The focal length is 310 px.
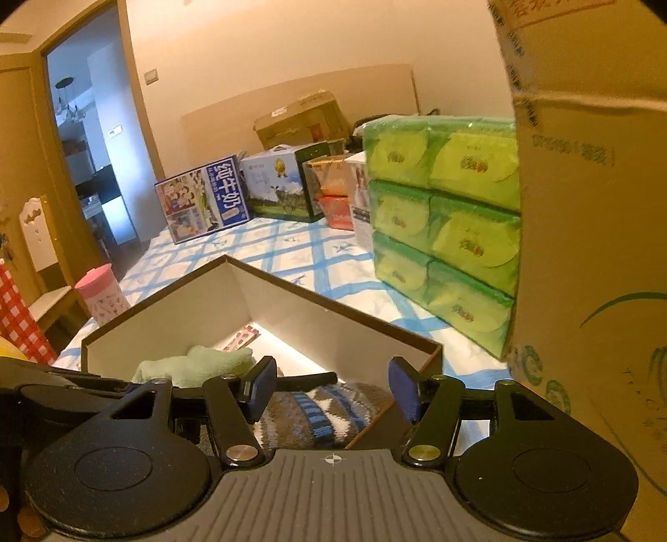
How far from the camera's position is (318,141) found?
4.504 ft

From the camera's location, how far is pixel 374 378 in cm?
27.6

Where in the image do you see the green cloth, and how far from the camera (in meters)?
(196,365), 0.326 meters

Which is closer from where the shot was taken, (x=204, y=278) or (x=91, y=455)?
(x=91, y=455)

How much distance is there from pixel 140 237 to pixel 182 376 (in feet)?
10.828

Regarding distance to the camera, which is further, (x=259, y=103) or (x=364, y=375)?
(x=259, y=103)

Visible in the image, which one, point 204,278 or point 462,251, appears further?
point 204,278

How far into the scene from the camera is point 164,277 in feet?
2.402

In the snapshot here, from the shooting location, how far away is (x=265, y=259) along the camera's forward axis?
68.0 cm

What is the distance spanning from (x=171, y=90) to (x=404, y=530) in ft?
6.644

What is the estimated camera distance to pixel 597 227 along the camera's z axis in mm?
128

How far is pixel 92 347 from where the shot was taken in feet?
1.031

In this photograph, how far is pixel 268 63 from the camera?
1.364 m

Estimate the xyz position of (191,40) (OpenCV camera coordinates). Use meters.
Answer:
(-0.814, -1.428, 1.223)

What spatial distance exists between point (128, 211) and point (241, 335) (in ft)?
10.491

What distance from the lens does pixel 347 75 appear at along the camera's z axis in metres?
1.420

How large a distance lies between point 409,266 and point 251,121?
57.92 inches

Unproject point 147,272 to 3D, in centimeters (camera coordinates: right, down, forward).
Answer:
(-54.4, -4.4, 79.9)
